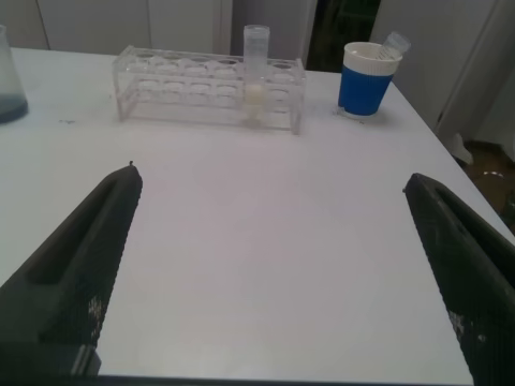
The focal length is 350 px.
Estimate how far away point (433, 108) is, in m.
1.522
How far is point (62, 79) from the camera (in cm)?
54.6
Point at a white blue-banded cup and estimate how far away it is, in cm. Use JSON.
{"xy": [367, 70], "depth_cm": 45.4}
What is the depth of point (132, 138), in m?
0.425
